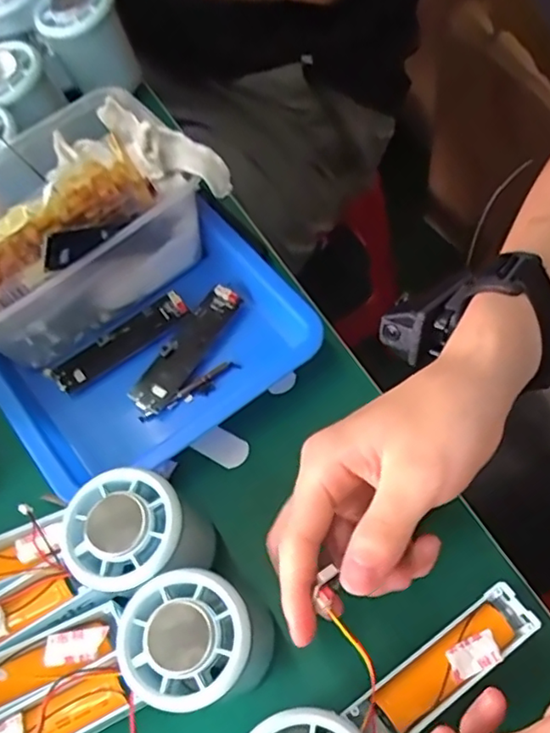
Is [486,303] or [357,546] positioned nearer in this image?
[357,546]

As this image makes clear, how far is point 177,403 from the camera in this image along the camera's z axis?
359 millimetres

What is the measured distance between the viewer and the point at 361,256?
104.5 cm

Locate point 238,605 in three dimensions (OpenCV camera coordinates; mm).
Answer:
(-15, 102, 235)

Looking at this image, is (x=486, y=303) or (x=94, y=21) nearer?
(x=486, y=303)

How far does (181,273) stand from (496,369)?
0.223m

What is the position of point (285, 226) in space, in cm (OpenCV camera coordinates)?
(1.6, -14.8, 72.2)

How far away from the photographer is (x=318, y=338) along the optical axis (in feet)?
1.129

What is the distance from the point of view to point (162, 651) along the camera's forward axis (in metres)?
0.228

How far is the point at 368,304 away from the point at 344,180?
0.383 meters

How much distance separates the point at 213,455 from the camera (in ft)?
1.096

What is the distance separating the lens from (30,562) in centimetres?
28.9

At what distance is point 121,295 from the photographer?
0.387m

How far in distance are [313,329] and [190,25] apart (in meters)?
0.435

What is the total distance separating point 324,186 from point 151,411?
1.491ft

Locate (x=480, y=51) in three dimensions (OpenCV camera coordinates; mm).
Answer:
(343, -494, 1067)

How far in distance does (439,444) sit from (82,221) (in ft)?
0.747

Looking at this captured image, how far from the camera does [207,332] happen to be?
1.237 ft

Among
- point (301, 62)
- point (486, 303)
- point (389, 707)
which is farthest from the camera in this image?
point (301, 62)

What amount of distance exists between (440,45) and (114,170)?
90.8cm

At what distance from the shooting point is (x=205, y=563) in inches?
11.65

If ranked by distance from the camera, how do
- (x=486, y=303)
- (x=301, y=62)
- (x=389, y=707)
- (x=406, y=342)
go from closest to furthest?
(x=389, y=707)
(x=486, y=303)
(x=406, y=342)
(x=301, y=62)

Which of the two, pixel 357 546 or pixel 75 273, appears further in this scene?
pixel 75 273
